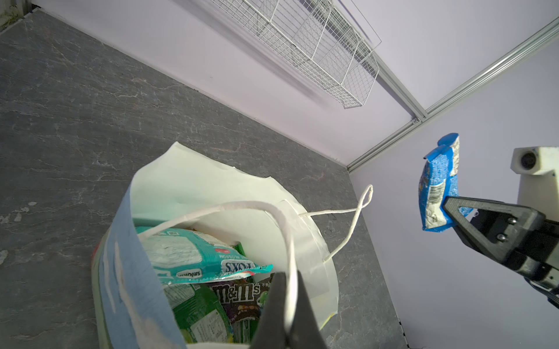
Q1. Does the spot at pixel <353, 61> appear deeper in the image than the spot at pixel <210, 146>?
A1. yes

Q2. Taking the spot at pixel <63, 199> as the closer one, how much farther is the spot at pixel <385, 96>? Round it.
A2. 18 inches

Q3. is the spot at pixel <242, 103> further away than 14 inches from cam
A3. yes

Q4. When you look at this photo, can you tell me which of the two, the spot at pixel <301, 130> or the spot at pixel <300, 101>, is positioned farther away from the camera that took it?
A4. the spot at pixel <301, 130>

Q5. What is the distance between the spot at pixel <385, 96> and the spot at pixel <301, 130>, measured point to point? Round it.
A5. 13 inches

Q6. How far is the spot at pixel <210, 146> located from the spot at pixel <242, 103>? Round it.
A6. 9 inches

